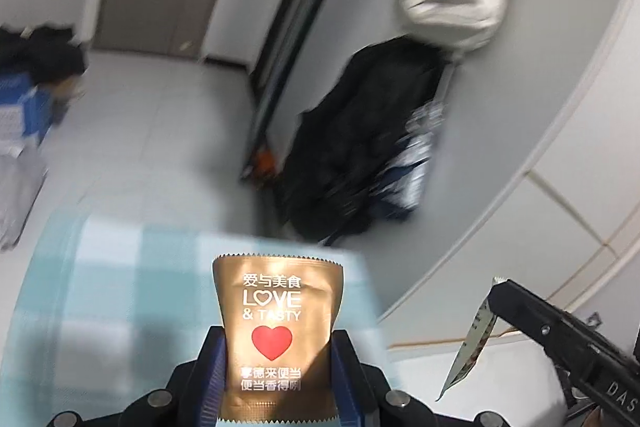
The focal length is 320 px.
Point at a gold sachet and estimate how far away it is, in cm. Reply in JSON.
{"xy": [277, 322], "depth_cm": 12.1}
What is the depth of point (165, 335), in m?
0.31
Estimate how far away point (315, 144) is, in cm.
57.3
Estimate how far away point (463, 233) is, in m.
0.44
